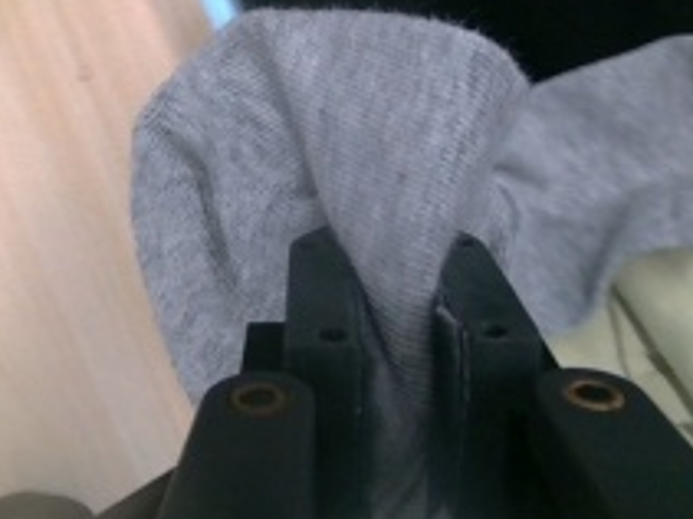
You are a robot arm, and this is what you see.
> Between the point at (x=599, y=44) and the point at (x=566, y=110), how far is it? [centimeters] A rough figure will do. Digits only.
3
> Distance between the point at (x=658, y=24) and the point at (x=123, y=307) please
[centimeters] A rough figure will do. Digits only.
20
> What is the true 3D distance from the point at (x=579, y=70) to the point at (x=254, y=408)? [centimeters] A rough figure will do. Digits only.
19
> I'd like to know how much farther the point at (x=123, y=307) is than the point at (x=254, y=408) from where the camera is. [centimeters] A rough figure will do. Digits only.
18
